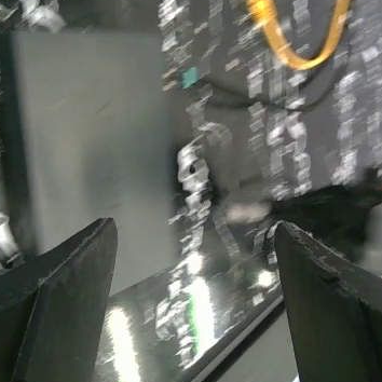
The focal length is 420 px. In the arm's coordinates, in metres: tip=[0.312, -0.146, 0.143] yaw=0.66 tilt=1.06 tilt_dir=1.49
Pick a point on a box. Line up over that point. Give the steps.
Box: pixel (86, 142)
Going straight down, the gripper lands at: (38, 191)
Offset right in the picture ≈ 0.029 m
Offset up in the picture ≈ 0.024 m
Picture right, in the arm's axes = (cos(yaw), sin(yaw)) = (cos(0.66), sin(0.66)) = (0.790, 0.613)
Picture up, in the arm's axes = (-sin(yaw), cos(yaw)) = (-0.613, 0.790)
Move = offset right · picture right + offset up · picture up = 0.029 · (0.790, 0.613) + 0.024 · (-0.613, 0.790) = (0.008, 0.037) m
Target = tip + move = (0.312, -0.146) + (0.008, 0.037) = (0.320, -0.109) m
Length of the move = √(0.008² + 0.037²) = 0.038 m
Lined up before the move (within 0.02 m)? 0.038 ≥ 0.02, so no
